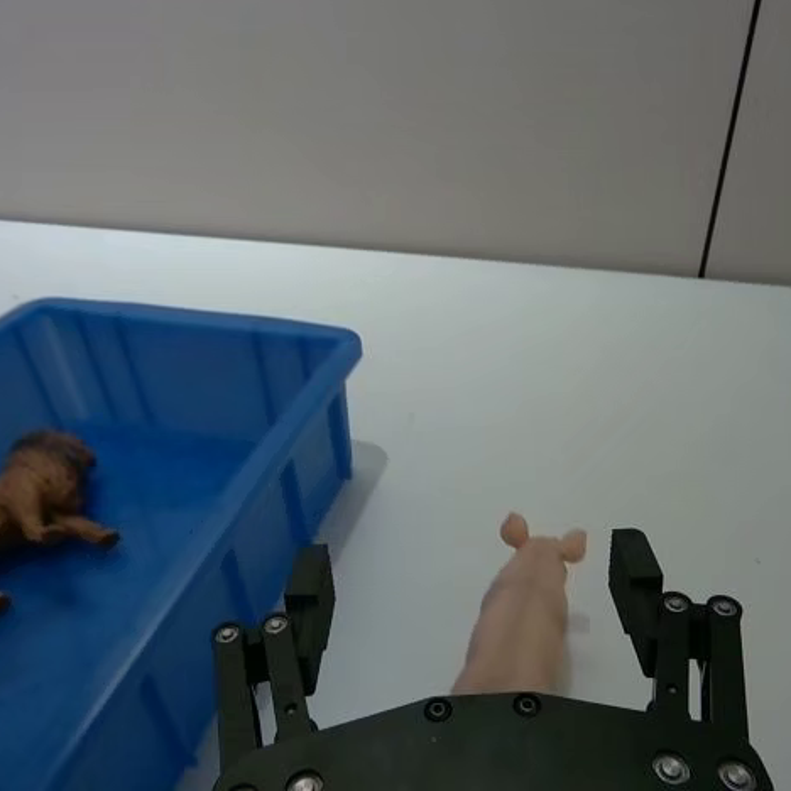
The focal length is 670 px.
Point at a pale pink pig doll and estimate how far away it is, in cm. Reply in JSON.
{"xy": [516, 643], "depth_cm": 19.3}
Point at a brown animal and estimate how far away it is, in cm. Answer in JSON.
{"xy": [32, 502], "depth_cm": 26.9}
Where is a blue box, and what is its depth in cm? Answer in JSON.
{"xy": [212, 418], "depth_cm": 34.1}
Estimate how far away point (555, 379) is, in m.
0.398
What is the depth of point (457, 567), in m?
0.278
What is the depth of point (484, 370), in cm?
40.5
